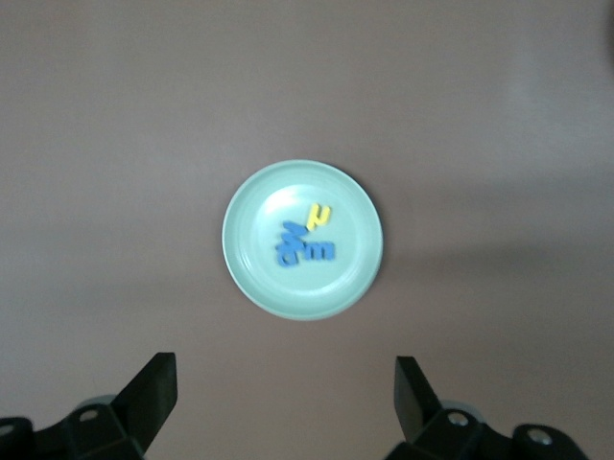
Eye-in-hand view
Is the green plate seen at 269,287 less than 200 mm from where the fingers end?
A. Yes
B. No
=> B.
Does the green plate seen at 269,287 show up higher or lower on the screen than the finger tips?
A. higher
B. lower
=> A.
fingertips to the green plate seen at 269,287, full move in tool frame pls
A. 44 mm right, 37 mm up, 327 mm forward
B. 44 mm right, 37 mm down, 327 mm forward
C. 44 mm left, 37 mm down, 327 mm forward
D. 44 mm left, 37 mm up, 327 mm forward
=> C.
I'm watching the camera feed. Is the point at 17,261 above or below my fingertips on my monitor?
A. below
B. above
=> B.
